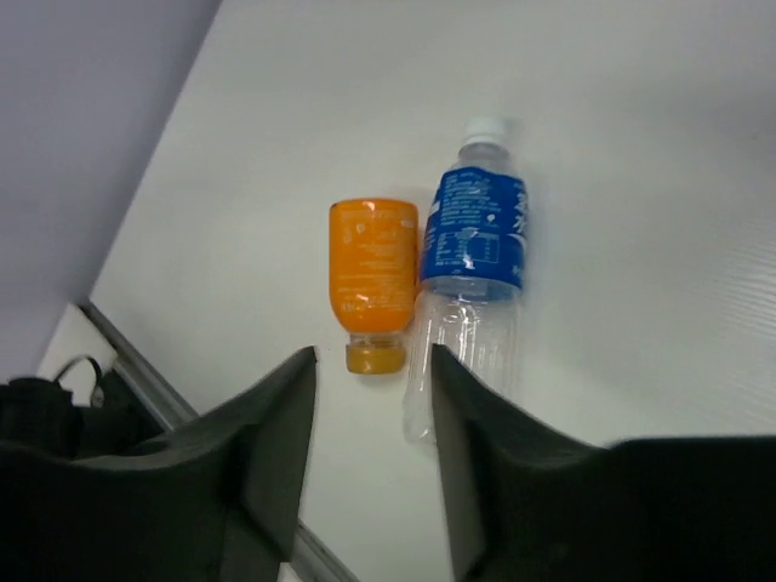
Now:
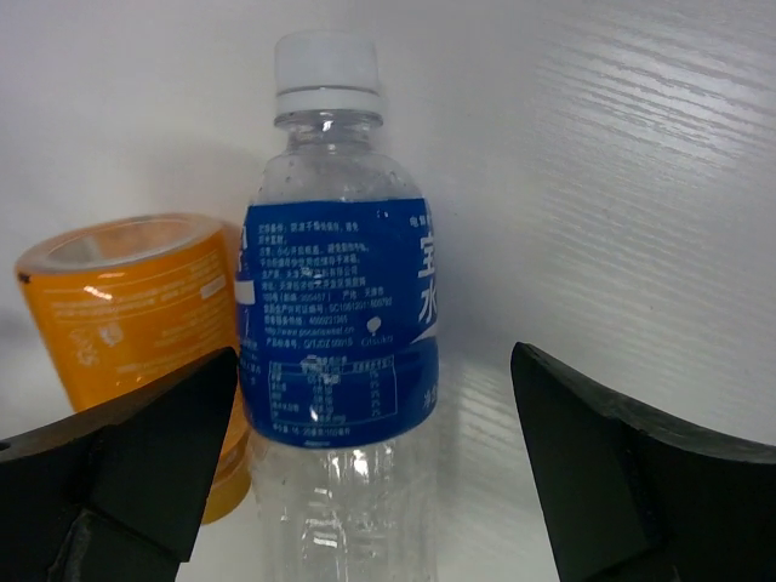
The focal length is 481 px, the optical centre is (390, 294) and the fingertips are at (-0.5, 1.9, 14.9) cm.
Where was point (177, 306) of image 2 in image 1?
[390, 222]
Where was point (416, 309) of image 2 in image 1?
[512, 221]
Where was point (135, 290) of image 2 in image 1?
[377, 209]
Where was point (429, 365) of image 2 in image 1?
[517, 253]
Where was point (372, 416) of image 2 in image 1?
[484, 259]
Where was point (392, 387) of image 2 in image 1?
[496, 249]
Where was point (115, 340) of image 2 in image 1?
[361, 230]
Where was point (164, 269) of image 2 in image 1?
[391, 204]
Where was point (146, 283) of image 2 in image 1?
[382, 207]
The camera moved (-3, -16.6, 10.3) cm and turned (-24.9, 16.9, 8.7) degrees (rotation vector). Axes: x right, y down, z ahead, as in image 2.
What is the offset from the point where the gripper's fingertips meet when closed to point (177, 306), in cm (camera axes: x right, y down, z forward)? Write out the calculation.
Same point in image 1: (390, 222)
Lens distortion: small
With the camera's turn undone = (390, 222) rotated by (24.9, -16.9, -8.7) degrees = (195, -22)
Shift in y = -22 − 306 = -328 px
Pixels from centre = -22 − 294 = -316 px
Depth = (focal length × move down − pixels from centre × move ahead) ÷ shift = (481 × (-16.6) − (-316) × 10.3) ÷ (-328) = (-7984.6 − (-3254.8)) ÷ (-328) = -4729.8 ÷ (-328) = 14.4 cm
Right of the camera = (x − centre x) × depth ÷ focal length = (177 − 390) × 14.4 ÷ 481 = -6.4 cm
Down from the camera = (y − centre y) × depth ÷ focal length = (306 − 294) × 14.4 ÷ 481 = 0.4 cm
Offset = (right, down, depth) − fingertips = (-6.4, 0.4, 14.4) − (-0.5, 1.9, 14.9) = (-5.9, -1.5, -0.5) cm
Would the fingertips close on that exact spot? no
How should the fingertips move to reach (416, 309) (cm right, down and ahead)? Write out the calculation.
Same point in image 1: (512, 221)
Lens distortion: small
With the camera's turn undone = (512, 221) rotated by (24.9, -16.9, -8.7) degrees = (343, -29)
Shift in y = -29 − 309 = -338 px
Pixels from centre = -29 − 294 = -323 px
Depth = (focal length × move down − pixels from centre × move ahead) ÷ shift = (481 × (-16.6) − (-323) × 10.3) ÷ (-338) = (-7984.6 − (-3326.9)) ÷ (-338) = -4657.7 ÷ (-338) = 13.8 cm
Right of the camera = (x − centre x) × depth ÷ focal length = (416 − 390) × 13.8 ÷ 481 = 0.7 cm
Down from the camera = (y − centre y) × depth ÷ focal length = (309 − 294) × 13.8 ÷ 481 = 0.4 cm
Offset = (right, down, depth) − fingertips = (0.7, 0.4, 13.8) − (-0.5, 1.9, 14.9) = (1.2, -1.5, -1.1) cm
Would the fingertips close on that exact spot? maybe
